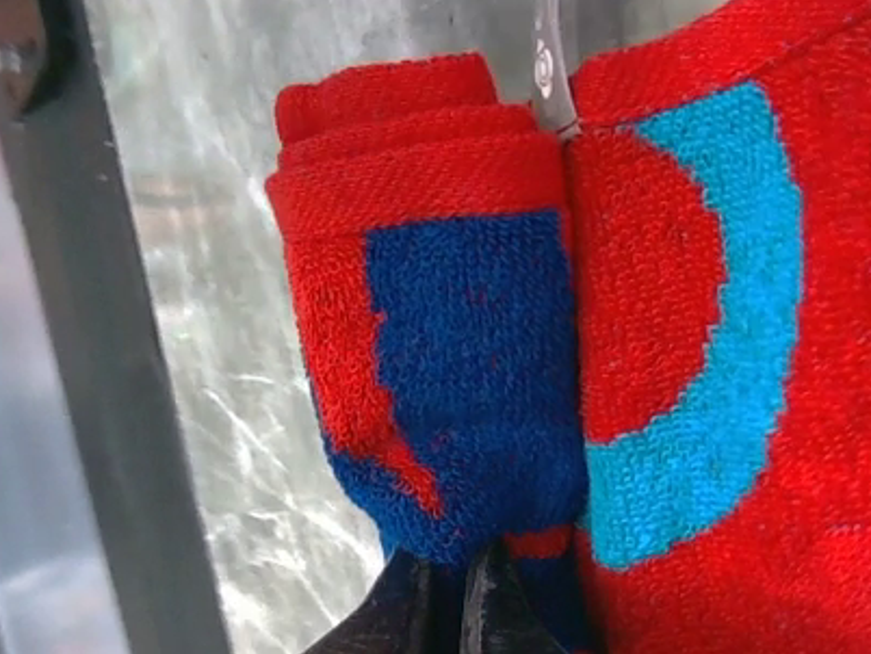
Quick sanity check: is the towel @ (863, 232) closer than 150 millimetres to the end effector tips? Write 1 for yes and 0 for no.

1

